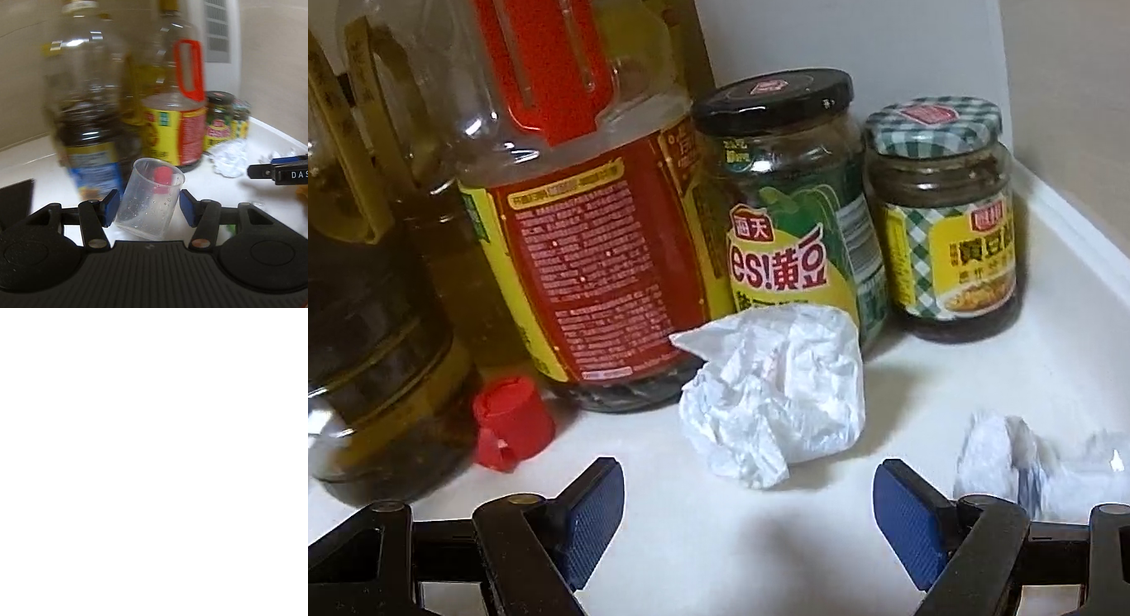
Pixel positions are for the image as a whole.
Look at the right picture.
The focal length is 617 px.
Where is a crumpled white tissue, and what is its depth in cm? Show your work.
Location: (778, 392)
Edge pixels: (678, 408), (862, 385)
Apparent span = √((862 − 678)² + (408 − 385)²) = 185 px
Physical span ≈ 6.9 cm
Distance = focal length × physical span ÷ apparent span = 617 × 6.9 ÷ 185 = 23.0 cm
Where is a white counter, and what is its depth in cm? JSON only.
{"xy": [1039, 379], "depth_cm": 23.6}
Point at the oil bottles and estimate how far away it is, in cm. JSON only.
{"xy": [412, 398], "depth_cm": 25.1}
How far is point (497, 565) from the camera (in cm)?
7.3
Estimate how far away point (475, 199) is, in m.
0.23
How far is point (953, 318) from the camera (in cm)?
26.1
